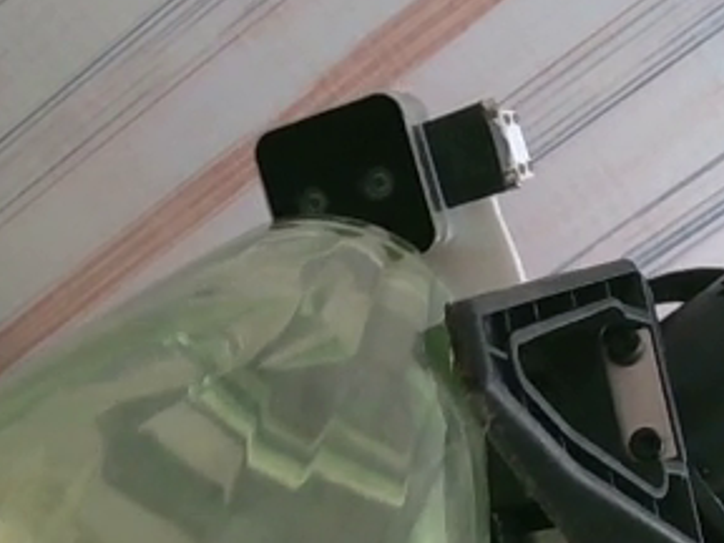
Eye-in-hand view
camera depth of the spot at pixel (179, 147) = 725 mm
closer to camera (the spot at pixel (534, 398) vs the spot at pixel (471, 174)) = the spot at pixel (534, 398)
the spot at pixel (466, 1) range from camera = 700 mm
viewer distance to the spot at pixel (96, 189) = 732 mm
